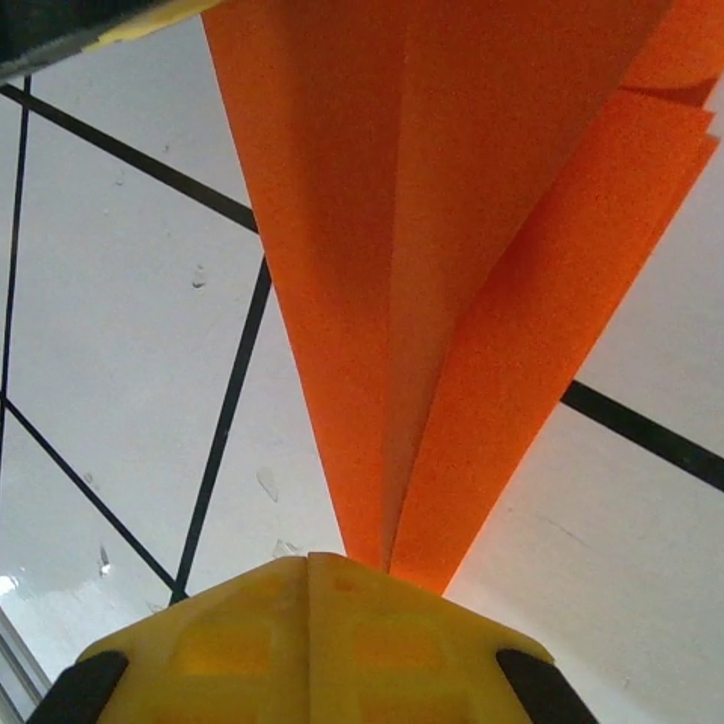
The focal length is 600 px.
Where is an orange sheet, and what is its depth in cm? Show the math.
Position in the image: (527, 332)
Opposite edges: (394, 548), (667, 101)
Size in the image = √((667 - 394)² + (548 - 101)²) = 524 px
True size ≈ 7.8 cm
Distance = focal length · true size / size in the image = 600 · 7.8 / 524 = 8.9 cm
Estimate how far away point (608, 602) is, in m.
0.087
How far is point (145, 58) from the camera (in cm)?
13.0
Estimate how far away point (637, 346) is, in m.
0.079
